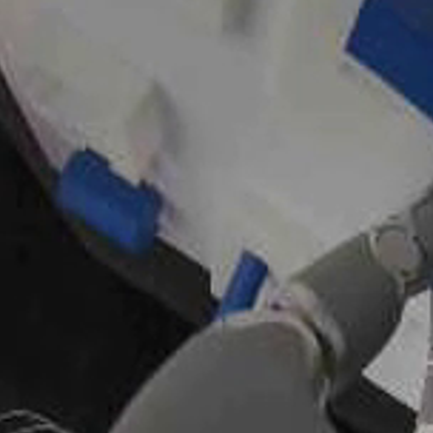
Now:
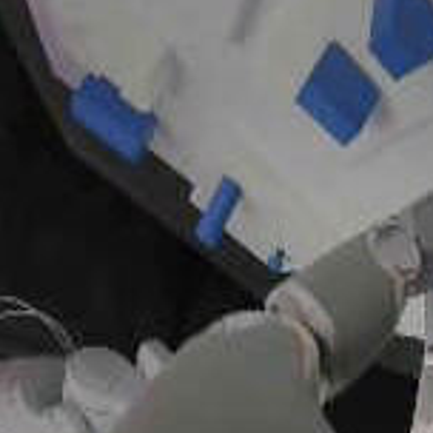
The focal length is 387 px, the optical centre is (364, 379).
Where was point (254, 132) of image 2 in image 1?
[276, 181]
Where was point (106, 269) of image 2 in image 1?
[138, 376]
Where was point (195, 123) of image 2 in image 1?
[201, 190]
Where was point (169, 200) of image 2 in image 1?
[192, 296]
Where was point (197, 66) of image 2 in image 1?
[192, 100]
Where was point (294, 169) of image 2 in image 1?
[334, 225]
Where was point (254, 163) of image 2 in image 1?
[280, 228]
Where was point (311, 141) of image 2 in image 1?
[359, 172]
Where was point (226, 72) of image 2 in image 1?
[229, 96]
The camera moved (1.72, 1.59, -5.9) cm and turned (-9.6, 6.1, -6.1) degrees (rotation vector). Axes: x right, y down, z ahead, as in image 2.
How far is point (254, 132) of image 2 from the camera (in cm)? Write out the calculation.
Same point in image 1: (276, 181)
Lens distortion: too large to triangulate
Depth ≈ 18.4 cm
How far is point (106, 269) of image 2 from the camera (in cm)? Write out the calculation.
Same point in image 1: (138, 376)
Lens distortion: too large to triangulate
Depth ≈ 85.6 cm
